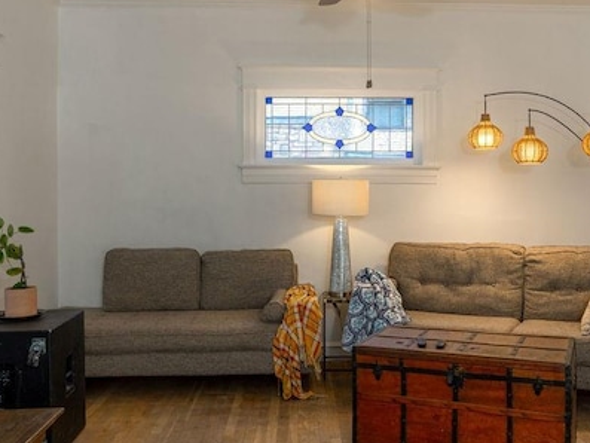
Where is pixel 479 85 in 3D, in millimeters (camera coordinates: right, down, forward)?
(1417, -1045, 4808)

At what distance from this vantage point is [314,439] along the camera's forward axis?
3273 millimetres

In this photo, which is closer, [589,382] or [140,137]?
[589,382]

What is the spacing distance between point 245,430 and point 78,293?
1.98m

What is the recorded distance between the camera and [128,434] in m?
3.40

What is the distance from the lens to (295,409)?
3725 mm

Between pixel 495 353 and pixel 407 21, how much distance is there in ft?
9.44

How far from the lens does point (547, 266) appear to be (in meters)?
4.14

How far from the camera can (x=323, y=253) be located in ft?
15.8

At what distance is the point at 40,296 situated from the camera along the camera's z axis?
4.42 m

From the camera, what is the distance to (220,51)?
15.7ft

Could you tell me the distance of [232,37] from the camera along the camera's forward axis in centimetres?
478

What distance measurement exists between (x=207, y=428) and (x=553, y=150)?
3.28 m

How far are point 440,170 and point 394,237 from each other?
62cm

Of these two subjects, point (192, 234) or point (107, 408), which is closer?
point (107, 408)

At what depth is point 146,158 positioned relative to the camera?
480 centimetres

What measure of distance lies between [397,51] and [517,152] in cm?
119

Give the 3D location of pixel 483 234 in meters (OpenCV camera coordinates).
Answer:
(1.46, 0.10, 4.82)

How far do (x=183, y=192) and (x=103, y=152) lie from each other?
0.66 metres

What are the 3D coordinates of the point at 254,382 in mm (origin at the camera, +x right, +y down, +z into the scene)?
(-268, 1086, 4281)

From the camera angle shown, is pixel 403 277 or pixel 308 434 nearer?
pixel 308 434
